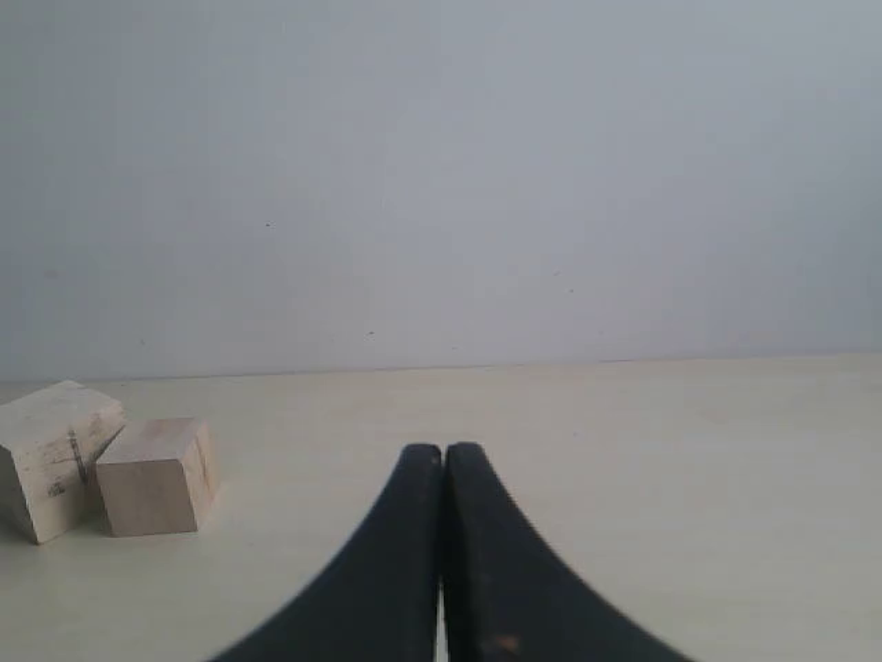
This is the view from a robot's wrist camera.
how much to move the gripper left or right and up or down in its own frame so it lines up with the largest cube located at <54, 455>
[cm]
left by 25.9cm and down by 18.9cm
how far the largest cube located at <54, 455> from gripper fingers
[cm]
around 44.3cm
